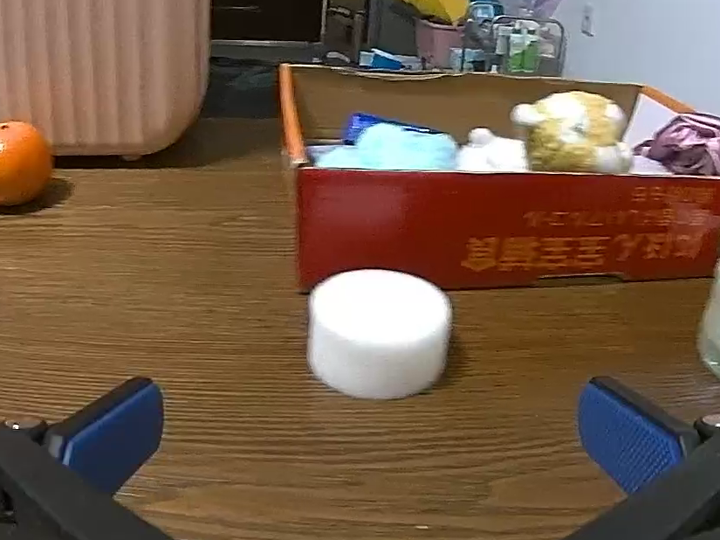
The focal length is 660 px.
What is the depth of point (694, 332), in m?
0.327
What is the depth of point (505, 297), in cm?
34.9
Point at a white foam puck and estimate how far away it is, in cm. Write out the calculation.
Pixel: (379, 332)
Edges: (308, 335), (450, 335)
Apparent size = 450 - 308 = 142 px
Actual size ≈ 6.0 cm
Distance from the camera = focal length × actual size / apparent size = 660 × 6.0 / 142 = 27.9 cm
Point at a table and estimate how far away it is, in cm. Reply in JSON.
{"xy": [115, 321], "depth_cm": 30.3}
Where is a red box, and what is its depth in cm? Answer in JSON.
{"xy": [543, 243], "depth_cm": 34.5}
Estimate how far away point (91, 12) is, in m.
0.419
